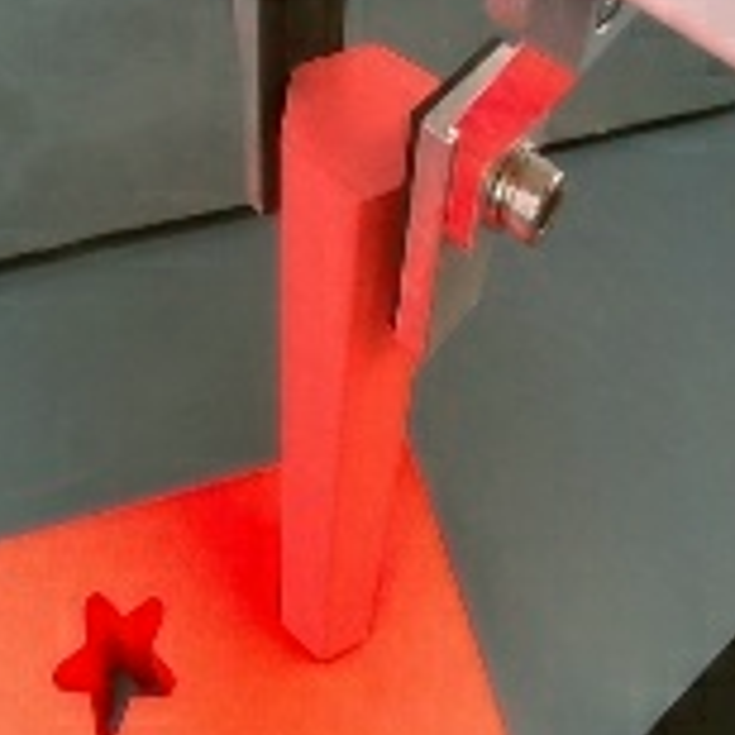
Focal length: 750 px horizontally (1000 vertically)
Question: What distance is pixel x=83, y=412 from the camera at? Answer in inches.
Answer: The camera is 13 in from pixel x=83, y=412.

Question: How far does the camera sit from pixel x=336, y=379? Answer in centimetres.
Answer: Approximately 16 cm.

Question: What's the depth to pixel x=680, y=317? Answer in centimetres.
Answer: Maybe 40 cm.

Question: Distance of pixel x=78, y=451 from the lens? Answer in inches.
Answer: 13 in or so.

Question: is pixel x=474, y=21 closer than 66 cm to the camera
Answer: yes

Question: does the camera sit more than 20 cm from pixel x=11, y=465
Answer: yes

